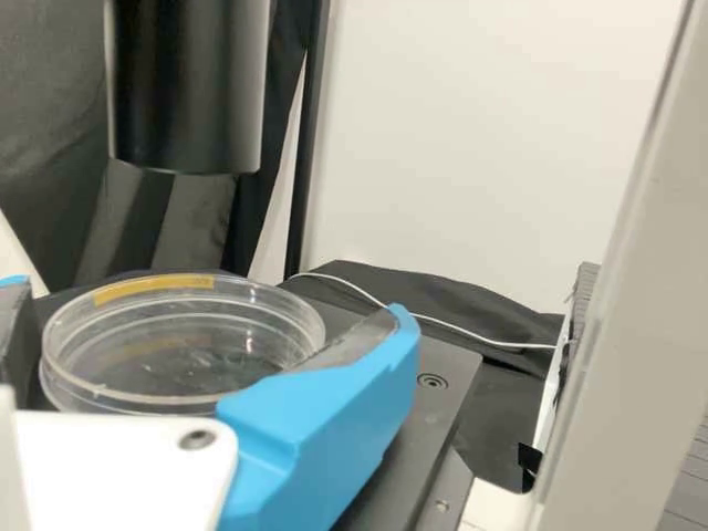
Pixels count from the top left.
> Now find how far the spot at pixel (491, 172) is from the spot at pixel (328, 174). (Unit: centimetres) A rough figure will do.
~35 cm.
> What's the range from the camera to the spot at pixel (462, 59)? (Unit: centimetres) A rough figure will do.
~90 cm.
> Let me know the depth of the spot at pixel (625, 35). (Unit: centimetres) A rough figure will do.
~78 cm.
> what is distance of the spot at pixel (491, 172) to the camera
(Unit: centimetres) A rough figure will do.
~94 cm.
> How much distance separates the camera from the spot at pixel (395, 54)? (Unit: centimetres) A rough figure will do.
~95 cm.
